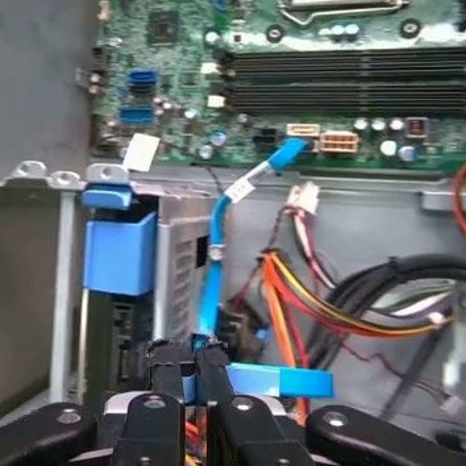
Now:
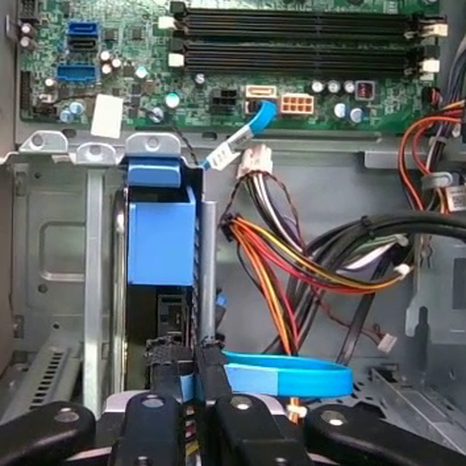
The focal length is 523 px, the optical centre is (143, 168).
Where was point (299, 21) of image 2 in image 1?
[344, 60]
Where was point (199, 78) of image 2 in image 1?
[241, 118]
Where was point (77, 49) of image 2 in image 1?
[137, 94]
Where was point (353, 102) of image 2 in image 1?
[405, 139]
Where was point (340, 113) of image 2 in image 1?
[388, 151]
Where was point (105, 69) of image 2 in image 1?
[158, 111]
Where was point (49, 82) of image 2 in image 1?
[112, 123]
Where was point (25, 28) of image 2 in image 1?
[94, 78]
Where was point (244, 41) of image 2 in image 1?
[289, 81]
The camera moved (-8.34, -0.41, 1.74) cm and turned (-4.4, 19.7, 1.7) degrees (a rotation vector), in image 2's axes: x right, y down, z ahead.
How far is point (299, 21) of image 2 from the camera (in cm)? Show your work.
In image 1: (344, 60)
Lens distortion: small
Corrected for the turn = (344, 60) rotated by (4.4, -19.7, -1.7) degrees = (153, 23)
Shift in x = 153 − 299 = -146 px
Pixels from centre = 153 − 143 = 10 px
Depth = (focal length × move right − pixels from centre × move ahead) / shift = (523 × (-8.34) − 10 × 1.74) / (-146) = (-4361.82 − 17.4) / (-146) = -4379.22 / (-146) = 30.0 cm
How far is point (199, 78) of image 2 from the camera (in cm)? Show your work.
In image 1: (241, 118)
Lens distortion: small
Corrected for the turn = (241, 118) rotated by (4.4, -19.7, -1.7) degrees = (57, 77)
Shift in x = 57 − 199 = -142 px
Pixels from centre = 57 − 143 = -86 px
Depth = (focal length × move right − pixels from centre × move ahead) / shift = (523 × (-8.34) − (-86) × 1.74) / (-142) = (-4361.82 − (-149.64)) / (-142) = -4212.18 / (-142) = 29.7 cm
